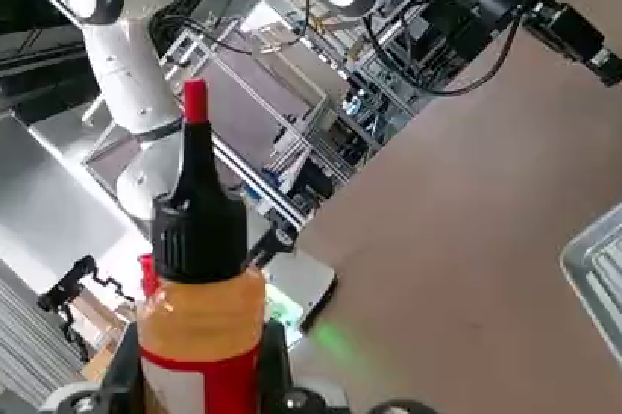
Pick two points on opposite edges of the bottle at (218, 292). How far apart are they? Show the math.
Physical span ≈ 2.4 cm
Edge pixels: (155, 288), (264, 295)
Span in the image = √((264 − 155)² + (295 − 288)²) = 109 px
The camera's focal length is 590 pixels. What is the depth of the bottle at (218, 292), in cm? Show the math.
Depth = focal length × physical span ÷ span in the image = 590 × 2.4 ÷ 109 = 13.0 cm
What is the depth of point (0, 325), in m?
3.679
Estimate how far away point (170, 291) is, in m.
0.125
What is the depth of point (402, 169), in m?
1.218
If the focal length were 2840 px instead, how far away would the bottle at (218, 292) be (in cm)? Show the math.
Depth = focal length × physical span ÷ span in the image = 2840 × 2.4 ÷ 109 = 62.5 cm
